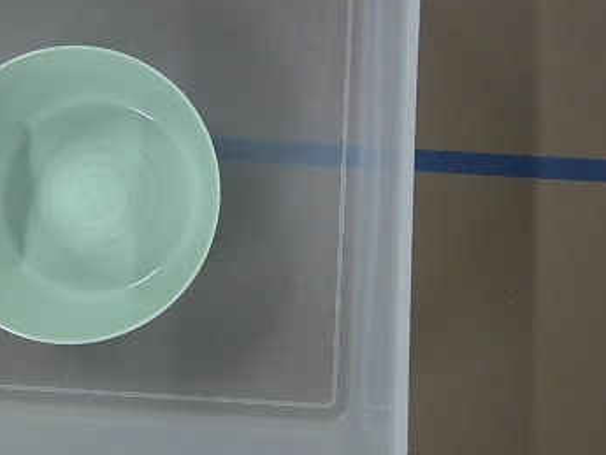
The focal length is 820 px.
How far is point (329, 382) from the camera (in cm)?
36.1
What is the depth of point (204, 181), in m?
0.348
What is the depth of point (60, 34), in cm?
38.0
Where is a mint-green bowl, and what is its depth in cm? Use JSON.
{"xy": [72, 181], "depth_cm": 37.3}
